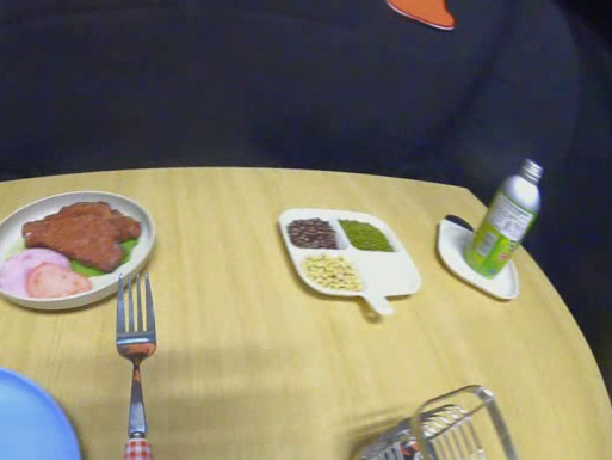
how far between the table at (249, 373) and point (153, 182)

39.2 cm.

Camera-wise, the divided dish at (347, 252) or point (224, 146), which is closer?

The divided dish at (347, 252).

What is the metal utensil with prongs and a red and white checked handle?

A fork

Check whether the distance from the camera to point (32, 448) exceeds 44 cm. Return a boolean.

False

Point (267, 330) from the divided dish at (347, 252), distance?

16.3 cm.

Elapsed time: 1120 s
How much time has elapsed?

The elapsed time is 1120 seconds.

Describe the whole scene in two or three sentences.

A light wooden table holds several dishes and utensils against a dark background. There is a round plate of food on the left, a white sectioned dish in the middle and a green and silver bottle on a small white dish at the right. A fork, part of a blue round object and a metal wire rack or basket are nearer the camera.

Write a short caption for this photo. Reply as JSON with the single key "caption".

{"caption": "Dishes of food, a fork and a bottle on a light wooden table"}

